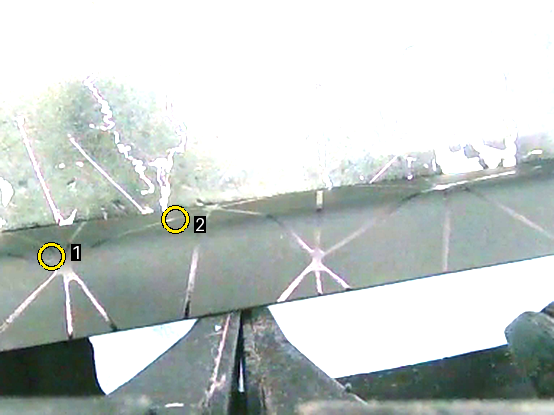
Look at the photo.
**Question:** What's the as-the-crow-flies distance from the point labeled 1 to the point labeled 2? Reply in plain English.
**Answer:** Roughly 28 millimeters in a straight line.

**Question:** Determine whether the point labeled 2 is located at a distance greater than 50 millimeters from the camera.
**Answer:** Yes.

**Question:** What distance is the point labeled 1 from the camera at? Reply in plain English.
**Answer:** Depth: 113 millimeters.

